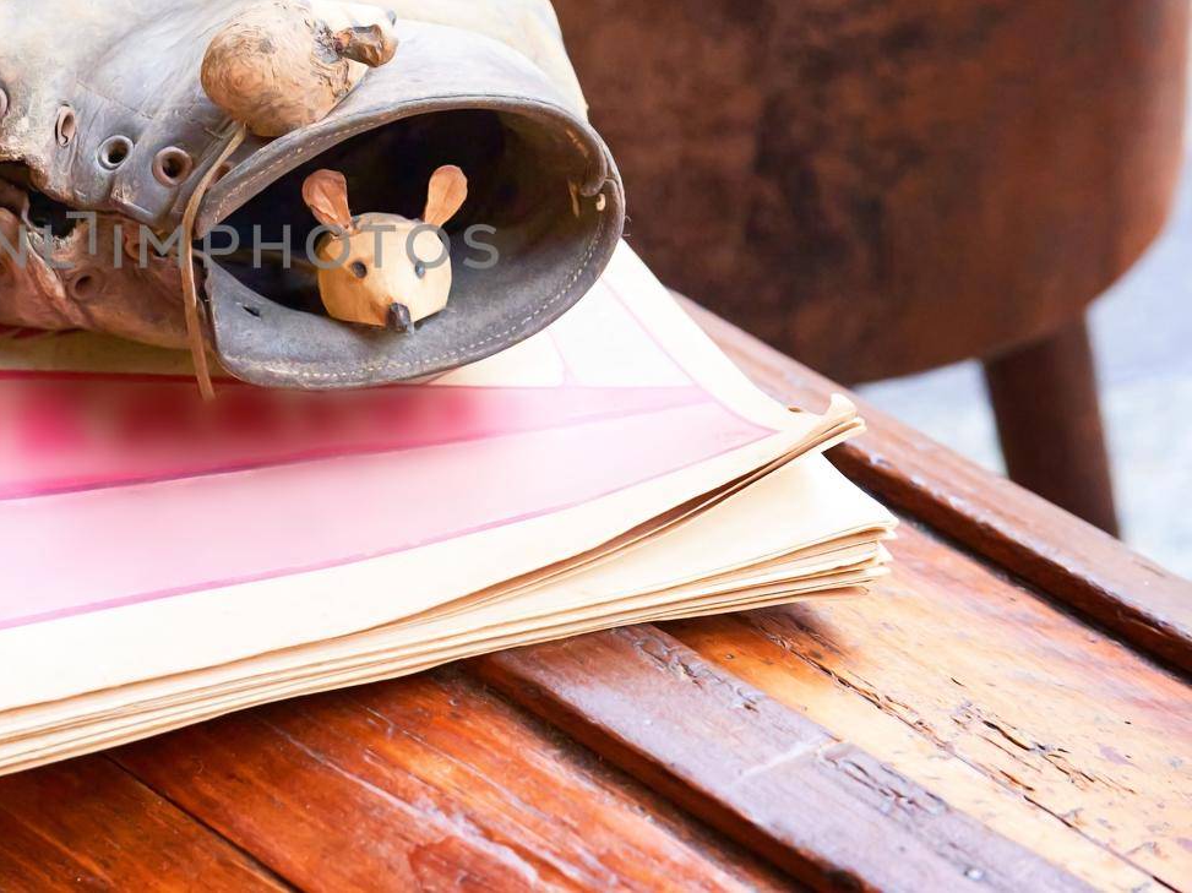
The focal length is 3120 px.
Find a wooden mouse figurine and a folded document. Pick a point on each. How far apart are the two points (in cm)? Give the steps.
Wooden mouse figurine: at (290, 56), depth: about 73.4 cm
Folded document: at (230, 511), depth: about 78.8 cm
Difference across the image: about 11.2 cm
Depth difference = 78.8 - 73.4 = 5.4 cm
Straight-line distance = sqrt(difference across the image^2 + depth difference^2) = sqrt(11.2^2 + 5.4^2) = 12.4 cm
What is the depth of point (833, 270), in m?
1.065
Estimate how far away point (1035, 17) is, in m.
1.032
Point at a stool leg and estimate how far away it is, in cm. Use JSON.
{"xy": [1054, 423], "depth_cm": 119.4}
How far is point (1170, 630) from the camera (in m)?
0.807
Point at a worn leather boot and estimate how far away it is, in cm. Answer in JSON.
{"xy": [50, 126], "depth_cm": 77.1}
